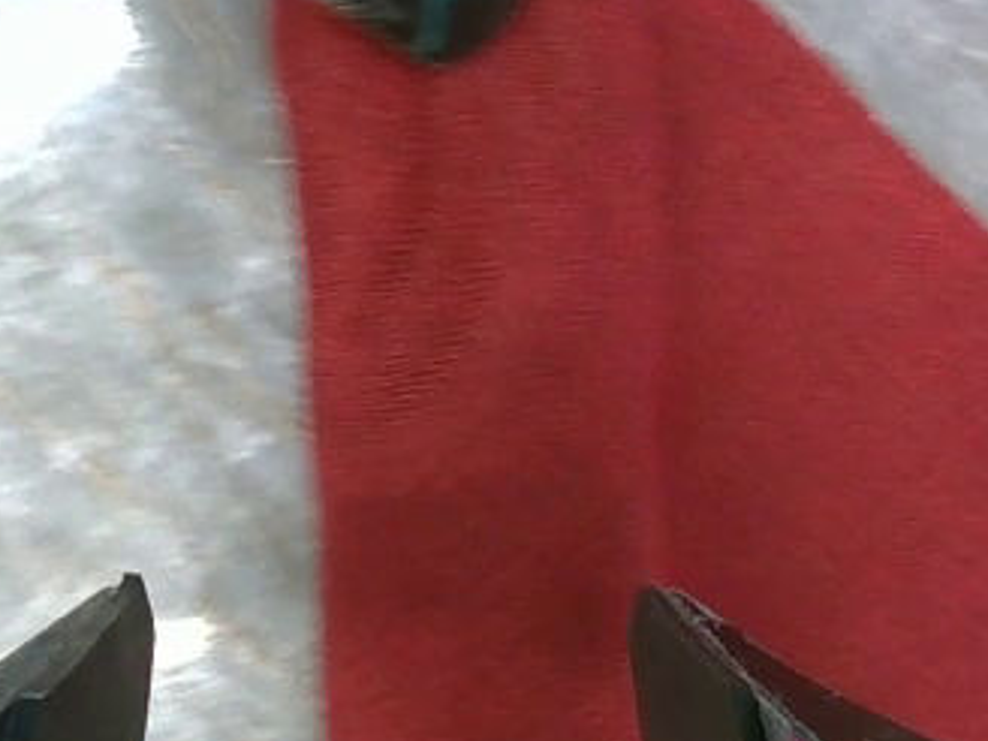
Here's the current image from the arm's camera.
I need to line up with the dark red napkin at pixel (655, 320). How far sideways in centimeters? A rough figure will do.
4 cm right

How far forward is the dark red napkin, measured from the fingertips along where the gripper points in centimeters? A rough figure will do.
6 cm

